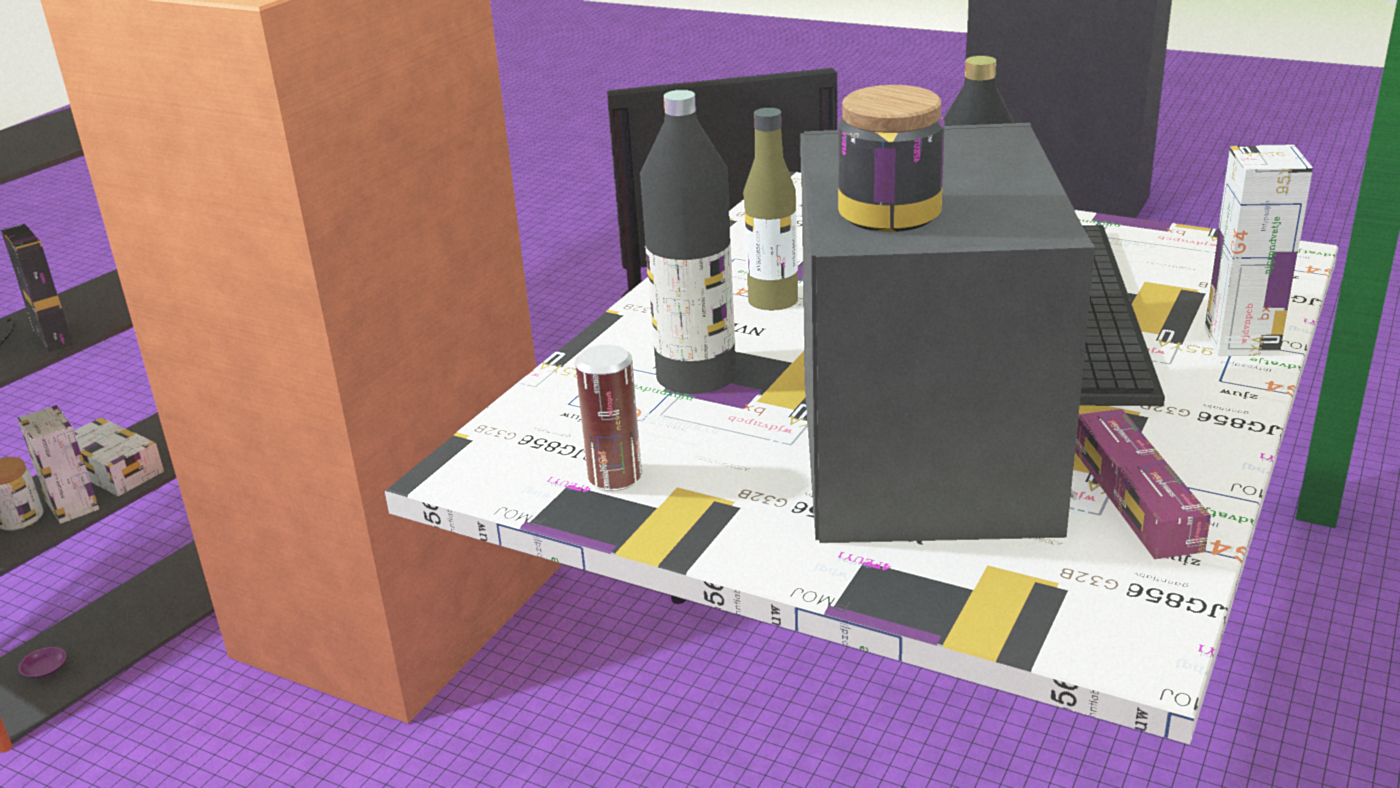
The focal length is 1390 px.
How far off is the bottle located at x=688, y=254 from whoever took this picture in cm?

139 centimetres from the camera.

How far off is the can located at x=609, y=417 from whoever took this picture in cm?

127 centimetres from the camera.

How far off is the spot at x=708, y=318 from whoever took this picture in cm?

143 centimetres from the camera.

How far off is the box located at x=1257, y=249 from whoever took this picture in cm?

142 centimetres from the camera.

How far off is the spot at x=593, y=61 from whoever took this picture in cm?

562 centimetres from the camera.

How far off is the spot at x=793, y=307 from whoever took this picture in cm?

164 centimetres from the camera.

